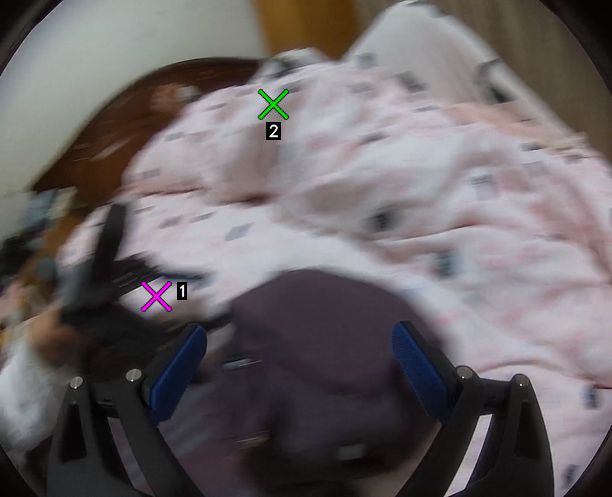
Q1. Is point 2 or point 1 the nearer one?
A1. point 2

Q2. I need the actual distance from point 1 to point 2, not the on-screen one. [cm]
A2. 34.7

